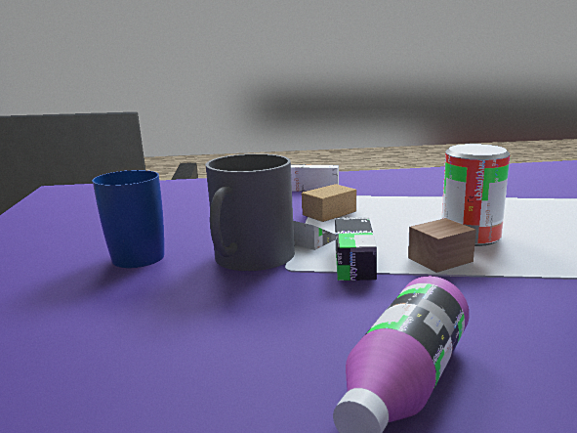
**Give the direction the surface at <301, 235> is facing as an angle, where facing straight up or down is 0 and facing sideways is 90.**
90 degrees

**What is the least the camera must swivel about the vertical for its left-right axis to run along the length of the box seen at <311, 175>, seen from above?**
11 degrees

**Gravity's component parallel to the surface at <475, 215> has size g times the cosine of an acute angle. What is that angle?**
0 degrees

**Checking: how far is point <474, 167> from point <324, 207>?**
0.215m

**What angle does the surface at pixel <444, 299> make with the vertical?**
58 degrees

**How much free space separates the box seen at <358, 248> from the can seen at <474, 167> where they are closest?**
0.096m

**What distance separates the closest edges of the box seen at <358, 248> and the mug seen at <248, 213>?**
0.048m

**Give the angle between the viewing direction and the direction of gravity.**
72 degrees

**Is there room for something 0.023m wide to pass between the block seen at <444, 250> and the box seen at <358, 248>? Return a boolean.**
true

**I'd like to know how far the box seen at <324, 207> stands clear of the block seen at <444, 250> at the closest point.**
0.165m

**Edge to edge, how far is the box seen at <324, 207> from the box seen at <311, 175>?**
0.084m

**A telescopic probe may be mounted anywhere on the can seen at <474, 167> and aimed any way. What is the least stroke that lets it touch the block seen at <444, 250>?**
0.020m

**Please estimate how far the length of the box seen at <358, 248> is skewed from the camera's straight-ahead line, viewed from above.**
4 degrees

